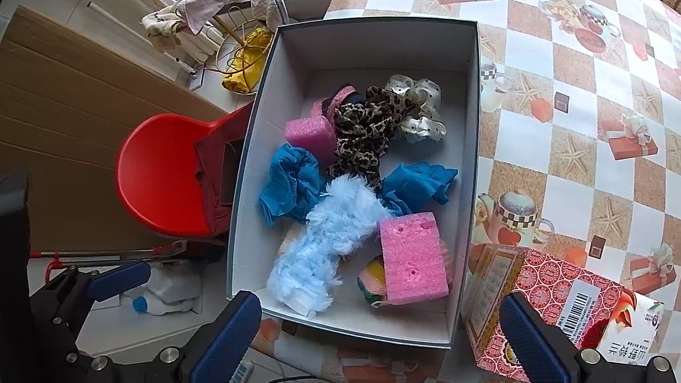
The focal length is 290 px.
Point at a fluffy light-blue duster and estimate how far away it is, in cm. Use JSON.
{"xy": [325, 239], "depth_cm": 25.0}
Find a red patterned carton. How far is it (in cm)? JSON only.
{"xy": [555, 307], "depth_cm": 13.8}
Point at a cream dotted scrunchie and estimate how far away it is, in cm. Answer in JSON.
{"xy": [423, 109], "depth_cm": 28.4}
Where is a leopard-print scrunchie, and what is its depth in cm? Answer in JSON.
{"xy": [364, 136], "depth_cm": 24.9}
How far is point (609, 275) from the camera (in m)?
0.257
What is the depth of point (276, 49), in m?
0.254
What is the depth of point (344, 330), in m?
0.217
